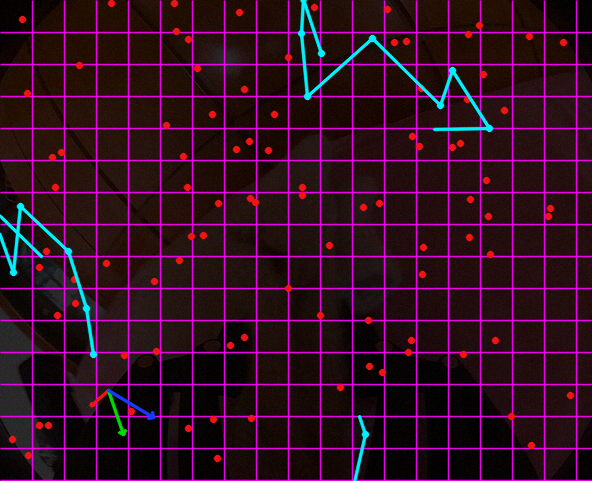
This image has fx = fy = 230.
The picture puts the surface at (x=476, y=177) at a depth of 0.123m.
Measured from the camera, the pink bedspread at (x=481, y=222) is 0.102m away.
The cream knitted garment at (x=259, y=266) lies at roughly 0.096m from the camera.
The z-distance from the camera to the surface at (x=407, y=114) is 0.316m.
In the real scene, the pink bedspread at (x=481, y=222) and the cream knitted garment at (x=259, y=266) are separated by 0.130m, point to point.
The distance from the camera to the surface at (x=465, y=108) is 0.189m.
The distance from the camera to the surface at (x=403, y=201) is 0.158m.
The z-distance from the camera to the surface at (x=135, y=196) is 0.471m.
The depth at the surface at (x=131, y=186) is 0.451m.
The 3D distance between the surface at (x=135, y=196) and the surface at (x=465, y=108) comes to 0.694m.
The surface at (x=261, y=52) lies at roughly 0.268m from the camera.
